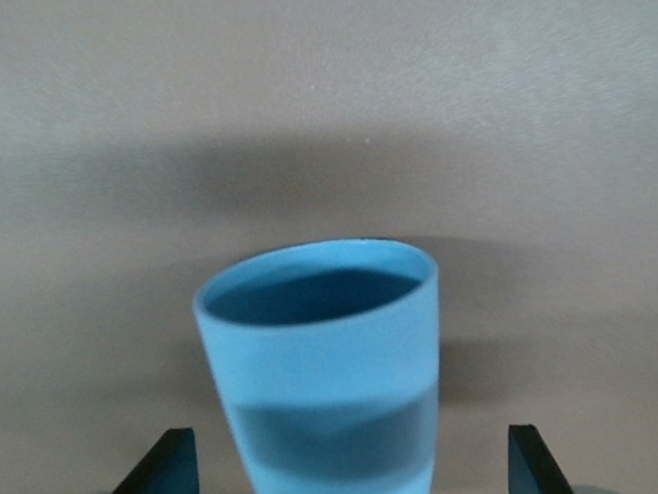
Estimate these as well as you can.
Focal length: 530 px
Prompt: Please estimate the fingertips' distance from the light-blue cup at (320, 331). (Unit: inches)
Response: 1.6 in

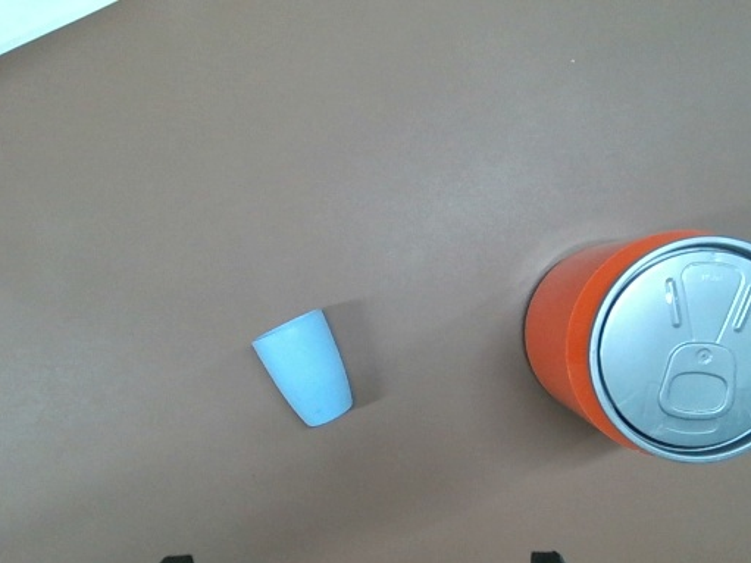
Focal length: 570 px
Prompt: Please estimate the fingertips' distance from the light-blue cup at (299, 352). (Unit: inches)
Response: 16.3 in

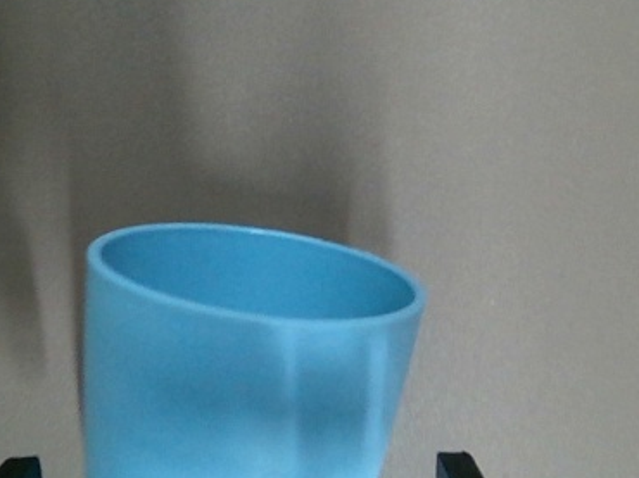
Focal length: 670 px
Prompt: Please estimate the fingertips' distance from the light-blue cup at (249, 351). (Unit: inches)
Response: 2.1 in

